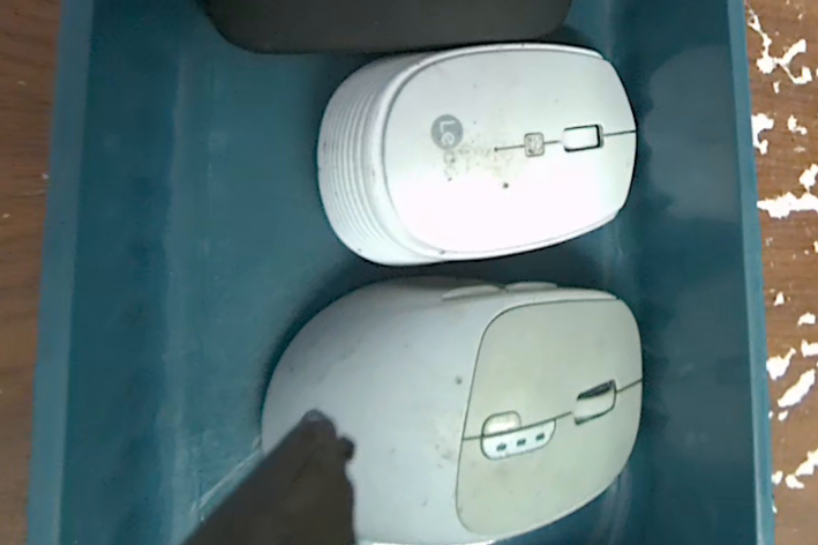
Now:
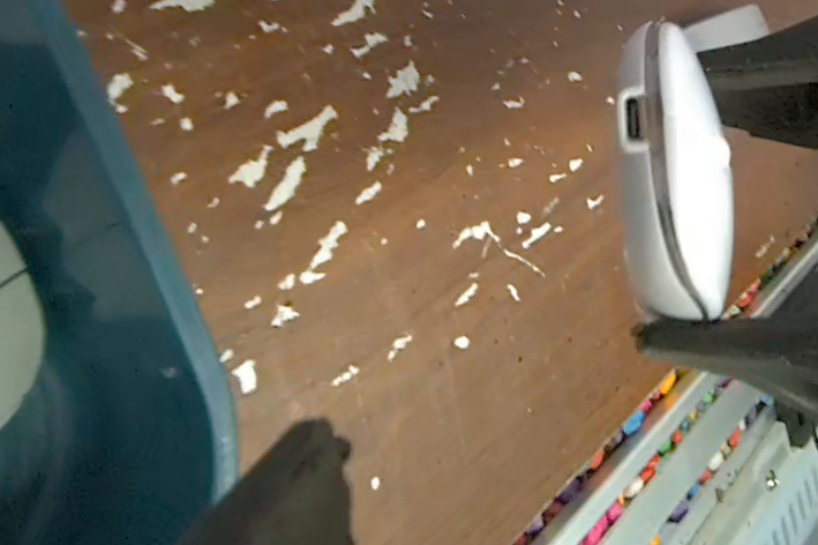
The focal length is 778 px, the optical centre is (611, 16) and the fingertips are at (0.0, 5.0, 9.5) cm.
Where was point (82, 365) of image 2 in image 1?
[648, 471]
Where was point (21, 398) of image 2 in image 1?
[612, 479]
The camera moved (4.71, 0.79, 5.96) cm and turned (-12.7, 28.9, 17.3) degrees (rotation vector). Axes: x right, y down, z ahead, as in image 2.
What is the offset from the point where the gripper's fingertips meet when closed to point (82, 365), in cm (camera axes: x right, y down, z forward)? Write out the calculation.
Match in image 1: (648, 471)
Lens distortion: small
With the camera's turn undone = (648, 471) rotated by (12.7, -28.9, -17.3) degrees = (363, 312)
Parallax in x = 363 - 82 = 281 px
Pixels from centre = 363 - 611 = -248 px
Depth = (focal length × move right - pixels from centre × move ahead) / parallax = (778 × 4.71 - (-248) × 5.96) / 281 = (3664.38 - (-1478.08)) / 281 = 5142.46 / 281 = 18.3 cm
Right of the camera ≈ -12.5 cm
Down from the camera ≈ 7.7 cm
Offset = (right, down, depth) - fingertips = (-12.5, 7.7, 18.3) - (0.0, 5.0, 9.5) = (-12.5, 2.7, 8.8) cm
If I closed now, would that point be between the fingertips? no
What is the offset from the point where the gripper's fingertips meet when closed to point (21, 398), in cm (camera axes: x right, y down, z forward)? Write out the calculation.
Match in image 1: (612, 479)
Lens distortion: small
With the camera's turn undone = (612, 479) rotated by (12.7, -28.9, -17.3) degrees = (331, 337)
Parallax in x = 331 - 21 = 310 px
Pixels from centre = 331 - 611 = -280 px
Depth = (focal length × move right - pixels from centre × move ahead) / parallax = (778 × 4.71 - (-280) × 5.96) / 310 = (3664.38 - (-1668.8)) / 310 = 5333.18 / 310 = 17.2 cm
Right of the camera ≈ -13.1 cm
Down from the camera ≈ 7.9 cm
Offset = (right, down, depth) - fingertips = (-13.1, 7.9, 17.2) - (0.0, 5.0, 9.5) = (-13.1, 2.9, 7.7) cm
If I closed now, would that point be between the fingertips? no
